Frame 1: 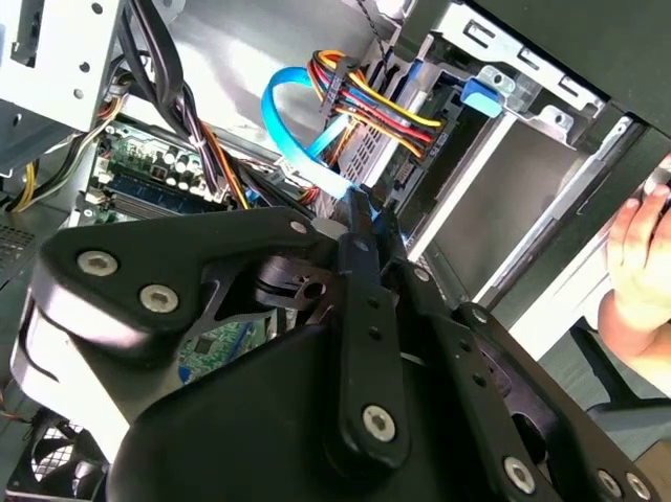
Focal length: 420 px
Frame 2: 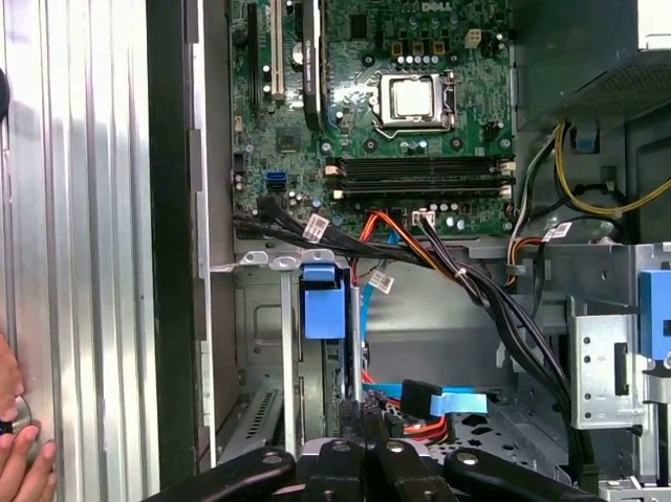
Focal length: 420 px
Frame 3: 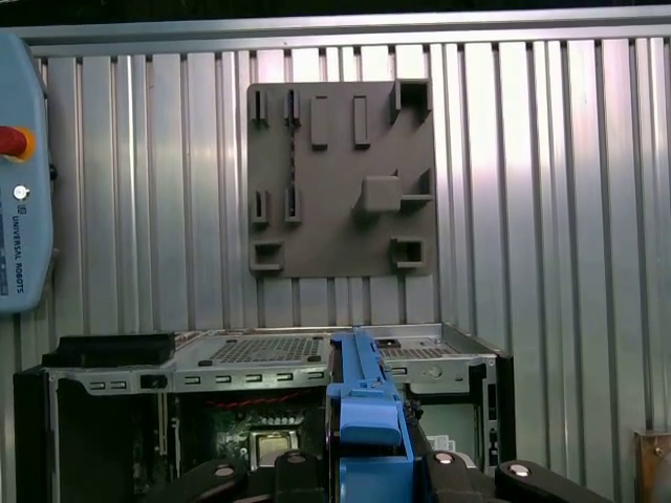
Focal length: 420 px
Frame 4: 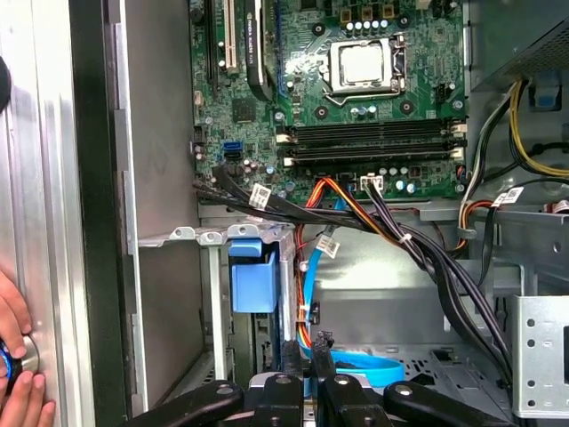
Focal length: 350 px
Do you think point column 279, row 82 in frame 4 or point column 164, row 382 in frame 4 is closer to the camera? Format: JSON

{"estimate": "point column 164, row 382 in frame 4"}

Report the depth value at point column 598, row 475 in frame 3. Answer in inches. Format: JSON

{"estimate_in": 18.4}

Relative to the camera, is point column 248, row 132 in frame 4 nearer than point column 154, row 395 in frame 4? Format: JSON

{"estimate": false}

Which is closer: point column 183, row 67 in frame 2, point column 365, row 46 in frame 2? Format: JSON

{"estimate": "point column 183, row 67 in frame 2"}

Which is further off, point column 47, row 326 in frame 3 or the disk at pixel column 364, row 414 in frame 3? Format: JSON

{"estimate": "point column 47, row 326 in frame 3"}

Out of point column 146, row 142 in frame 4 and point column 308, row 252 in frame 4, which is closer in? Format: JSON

{"estimate": "point column 146, row 142 in frame 4"}

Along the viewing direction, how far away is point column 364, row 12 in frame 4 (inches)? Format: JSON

{"estimate_in": 12.1}

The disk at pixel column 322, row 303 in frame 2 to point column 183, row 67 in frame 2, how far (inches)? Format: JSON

{"estimate_in": 5.4}

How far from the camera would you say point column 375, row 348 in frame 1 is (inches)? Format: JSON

{"estimate_in": 3.1}

